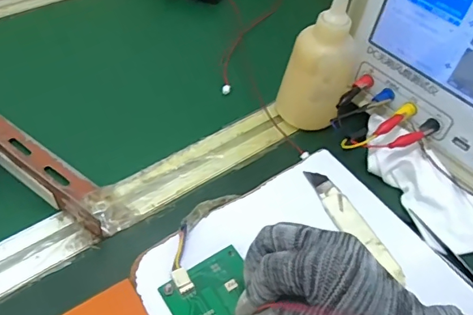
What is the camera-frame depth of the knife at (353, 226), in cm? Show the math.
Opposite edges: (313, 172), (400, 283)
Actual size across the line of sight ≈ 11.4 cm
Size in pixels = √((400 - 313)² + (283 - 172)²) = 141 px
Focal length ≈ 450 px
Depth = focal length × actual size / size in pixels = 450 × 11.4 / 141 = 36.4 cm
